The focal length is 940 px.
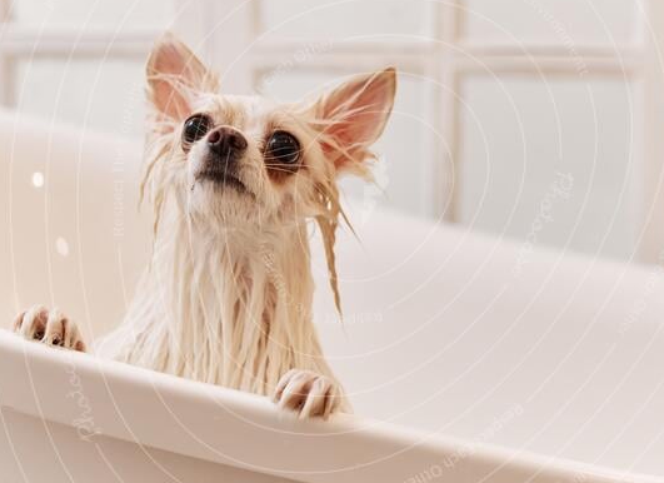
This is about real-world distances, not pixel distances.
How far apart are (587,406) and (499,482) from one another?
48cm

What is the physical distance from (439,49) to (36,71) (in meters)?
0.41

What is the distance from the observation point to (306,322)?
63cm

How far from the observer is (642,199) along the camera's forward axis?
0.96 meters

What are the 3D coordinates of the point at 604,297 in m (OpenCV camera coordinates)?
(0.27, 0.05, 0.91)

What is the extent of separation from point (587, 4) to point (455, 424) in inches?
17.2

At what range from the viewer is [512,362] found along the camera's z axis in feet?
3.06

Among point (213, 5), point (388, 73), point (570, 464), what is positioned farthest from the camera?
point (213, 5)

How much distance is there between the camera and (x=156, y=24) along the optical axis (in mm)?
841

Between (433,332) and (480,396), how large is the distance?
0.08 m

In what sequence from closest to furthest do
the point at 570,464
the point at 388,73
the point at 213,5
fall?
the point at 570,464, the point at 388,73, the point at 213,5

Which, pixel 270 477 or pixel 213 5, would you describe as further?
pixel 213 5

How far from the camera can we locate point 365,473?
51cm

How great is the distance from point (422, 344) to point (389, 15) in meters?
0.31

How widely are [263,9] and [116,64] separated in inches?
5.8

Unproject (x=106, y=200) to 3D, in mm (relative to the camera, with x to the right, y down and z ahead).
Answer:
(-193, -35, 813)

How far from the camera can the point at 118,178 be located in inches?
30.8

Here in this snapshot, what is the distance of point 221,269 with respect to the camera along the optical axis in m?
0.63

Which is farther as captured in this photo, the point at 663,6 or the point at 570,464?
the point at 663,6

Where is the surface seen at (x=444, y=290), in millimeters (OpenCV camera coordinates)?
(111, 49, 922)

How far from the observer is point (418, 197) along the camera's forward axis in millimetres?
823

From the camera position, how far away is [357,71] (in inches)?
28.9

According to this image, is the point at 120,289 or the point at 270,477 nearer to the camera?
the point at 270,477
